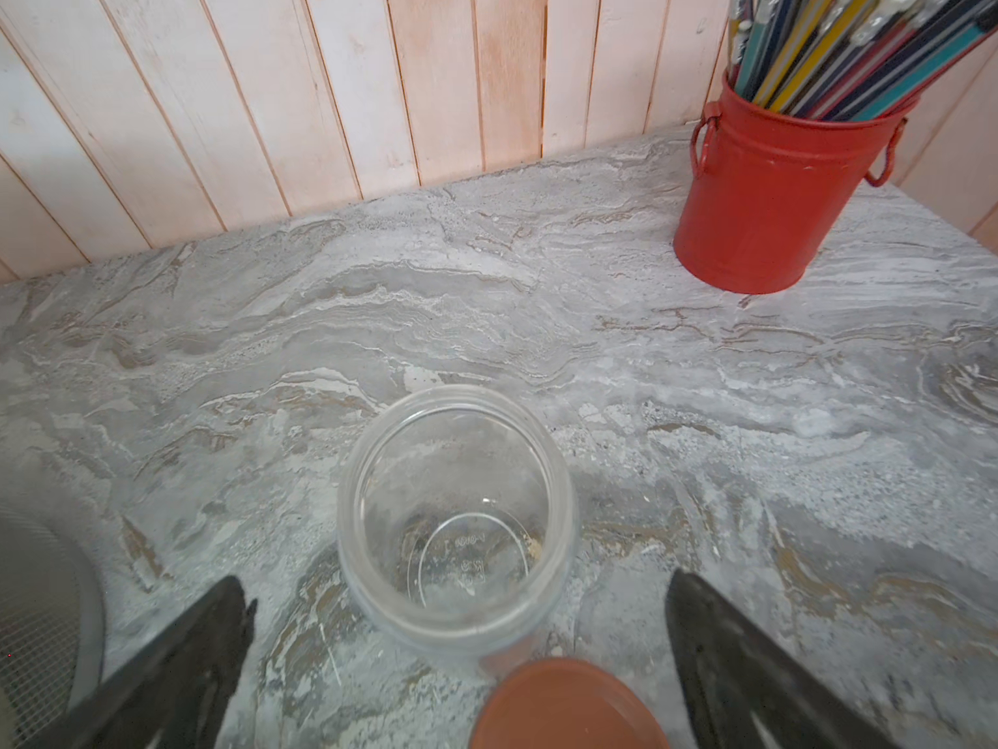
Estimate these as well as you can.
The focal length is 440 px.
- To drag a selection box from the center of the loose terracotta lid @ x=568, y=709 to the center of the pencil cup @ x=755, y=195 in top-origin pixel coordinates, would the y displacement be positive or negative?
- Negative
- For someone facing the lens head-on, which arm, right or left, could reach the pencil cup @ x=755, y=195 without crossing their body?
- Left
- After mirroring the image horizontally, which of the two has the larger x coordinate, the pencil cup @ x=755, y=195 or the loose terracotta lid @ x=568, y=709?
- The loose terracotta lid
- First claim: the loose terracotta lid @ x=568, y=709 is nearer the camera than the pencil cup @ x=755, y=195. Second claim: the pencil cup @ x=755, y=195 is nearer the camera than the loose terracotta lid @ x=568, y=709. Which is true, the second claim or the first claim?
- The first claim
